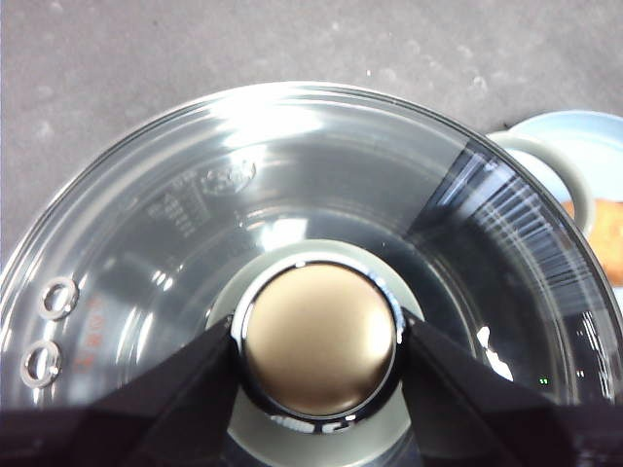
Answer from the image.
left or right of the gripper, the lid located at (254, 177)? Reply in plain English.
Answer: Confirmed: left.
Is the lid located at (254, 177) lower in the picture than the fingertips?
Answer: No.
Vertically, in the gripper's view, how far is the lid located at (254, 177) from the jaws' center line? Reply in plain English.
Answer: Nudge it 27 millimeters up.
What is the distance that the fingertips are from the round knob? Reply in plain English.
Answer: It's 30 millimeters.
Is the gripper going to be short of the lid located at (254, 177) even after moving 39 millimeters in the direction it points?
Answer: yes
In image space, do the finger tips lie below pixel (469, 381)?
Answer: No.
